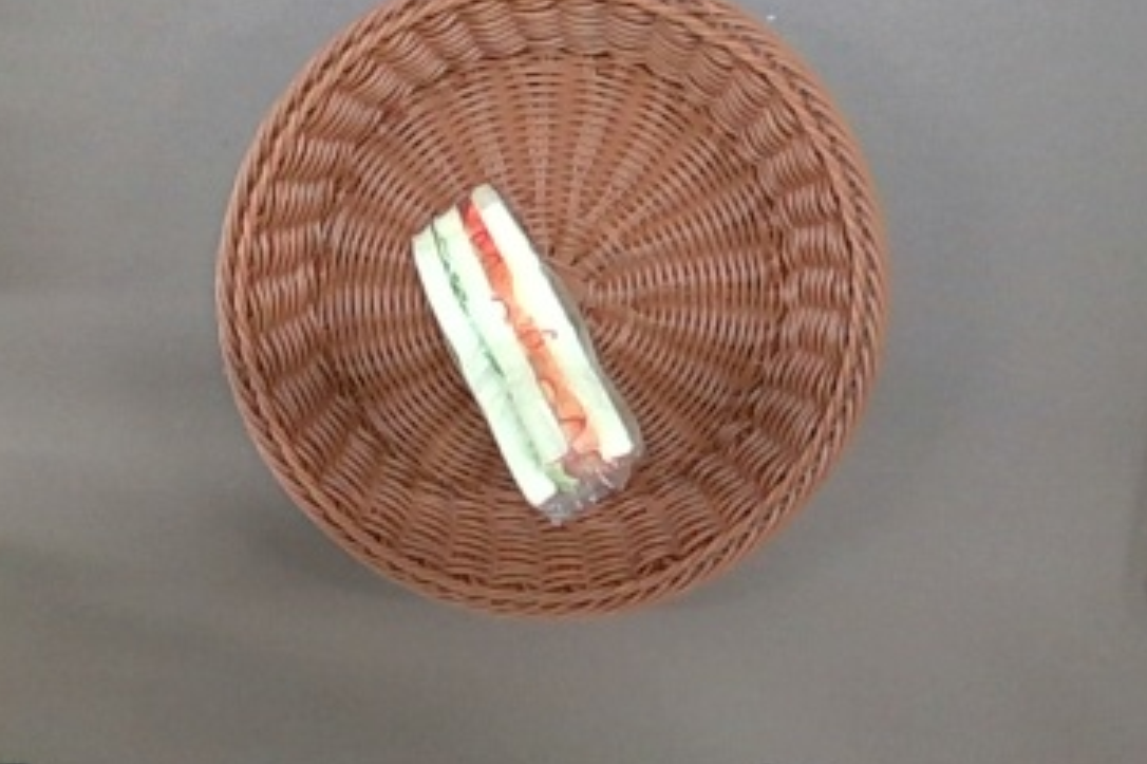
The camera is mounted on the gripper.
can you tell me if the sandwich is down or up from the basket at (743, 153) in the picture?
down
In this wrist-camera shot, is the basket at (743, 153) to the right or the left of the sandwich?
right
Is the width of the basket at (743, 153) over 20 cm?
yep
